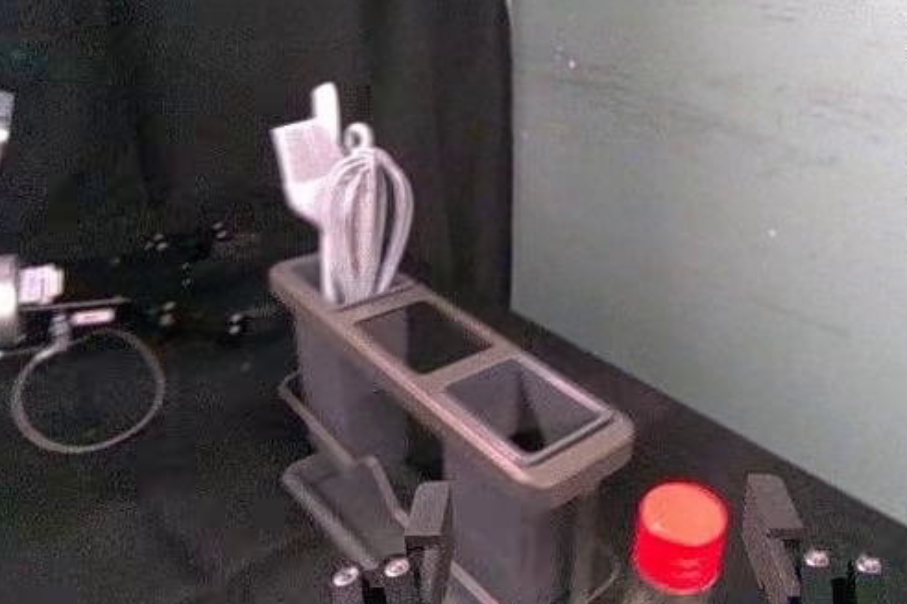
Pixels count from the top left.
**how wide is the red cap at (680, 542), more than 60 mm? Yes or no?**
no

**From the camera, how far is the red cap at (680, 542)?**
9.5 in

